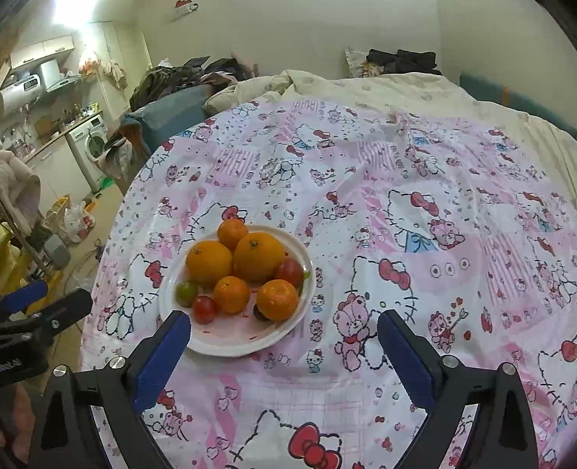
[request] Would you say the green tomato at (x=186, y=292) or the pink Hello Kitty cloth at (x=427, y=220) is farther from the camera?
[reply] The pink Hello Kitty cloth.
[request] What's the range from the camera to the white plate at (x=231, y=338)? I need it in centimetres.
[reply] 23.7 centimetres.
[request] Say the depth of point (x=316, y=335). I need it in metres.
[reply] 0.227 metres.
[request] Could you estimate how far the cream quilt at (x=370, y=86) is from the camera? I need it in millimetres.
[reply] 1014 millimetres.
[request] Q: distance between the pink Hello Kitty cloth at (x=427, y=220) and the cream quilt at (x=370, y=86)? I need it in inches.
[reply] 41.3 inches.
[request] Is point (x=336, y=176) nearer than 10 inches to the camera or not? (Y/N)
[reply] N.
